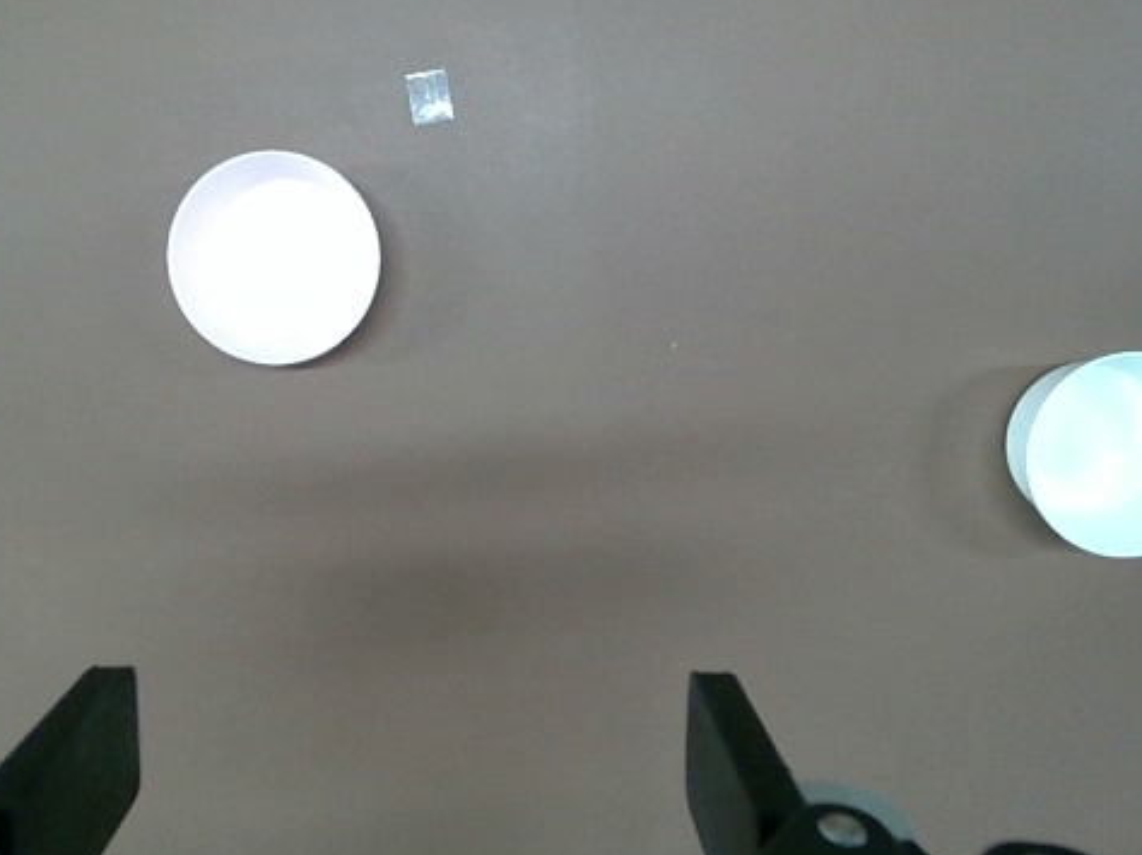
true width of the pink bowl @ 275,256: 0.125 m.
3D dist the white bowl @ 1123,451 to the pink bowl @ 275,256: 0.528 m.
